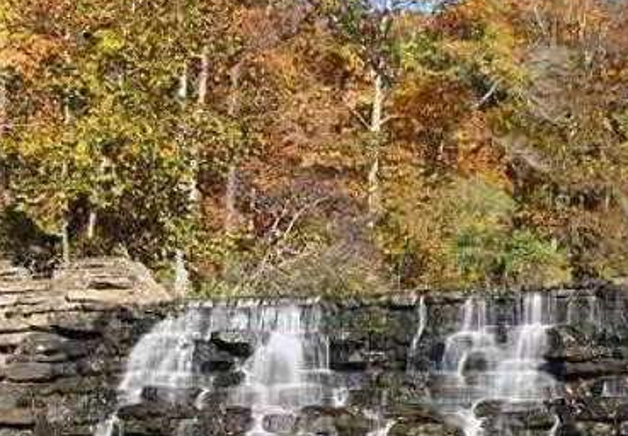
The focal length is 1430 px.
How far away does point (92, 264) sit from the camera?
85.0 feet

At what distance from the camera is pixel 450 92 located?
40560 mm

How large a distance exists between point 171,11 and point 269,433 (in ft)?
39.8

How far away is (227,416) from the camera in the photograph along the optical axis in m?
22.0

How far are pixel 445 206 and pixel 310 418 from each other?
558 inches

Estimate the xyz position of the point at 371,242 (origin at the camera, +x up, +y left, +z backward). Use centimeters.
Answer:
(-59, -137, -3418)

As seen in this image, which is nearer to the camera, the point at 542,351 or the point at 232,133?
the point at 542,351

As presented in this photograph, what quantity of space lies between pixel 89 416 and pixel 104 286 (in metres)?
3.48

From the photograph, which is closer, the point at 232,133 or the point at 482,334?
the point at 482,334

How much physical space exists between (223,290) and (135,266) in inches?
187

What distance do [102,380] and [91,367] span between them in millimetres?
403

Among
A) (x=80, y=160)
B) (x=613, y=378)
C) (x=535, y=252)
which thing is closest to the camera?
(x=613, y=378)

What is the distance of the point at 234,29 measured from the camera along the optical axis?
108ft

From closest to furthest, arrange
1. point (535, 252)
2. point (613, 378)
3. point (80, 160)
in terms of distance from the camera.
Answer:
point (613, 378), point (80, 160), point (535, 252)

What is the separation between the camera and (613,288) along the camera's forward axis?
2304 centimetres

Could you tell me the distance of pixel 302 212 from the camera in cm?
3393

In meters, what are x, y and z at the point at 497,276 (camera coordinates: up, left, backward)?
(-1.42, -4.42, -34.81)

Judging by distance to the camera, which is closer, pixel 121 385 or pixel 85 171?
pixel 121 385

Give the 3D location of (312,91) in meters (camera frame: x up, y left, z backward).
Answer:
(3.22, 0.05, -36.52)

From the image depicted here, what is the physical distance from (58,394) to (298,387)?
3.96 meters

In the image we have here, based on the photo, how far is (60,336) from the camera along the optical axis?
80.5 ft

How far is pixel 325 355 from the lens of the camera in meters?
23.6

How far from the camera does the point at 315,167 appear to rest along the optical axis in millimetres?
36180
